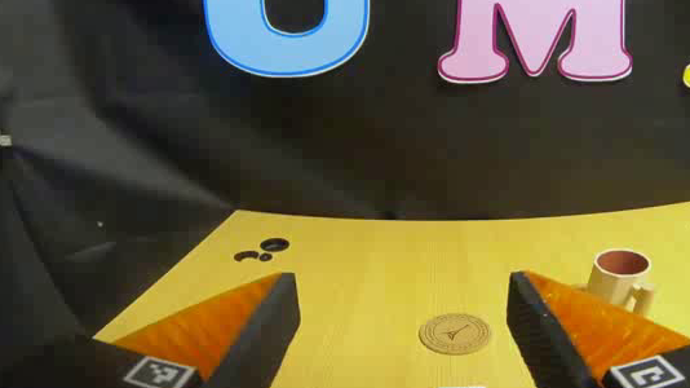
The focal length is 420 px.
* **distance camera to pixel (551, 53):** 0.579 metres
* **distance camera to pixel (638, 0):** 0.500 metres
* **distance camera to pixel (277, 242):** 0.732 metres
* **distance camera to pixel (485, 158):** 0.697 metres
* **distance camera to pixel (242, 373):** 0.102 metres
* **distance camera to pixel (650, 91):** 0.580 metres
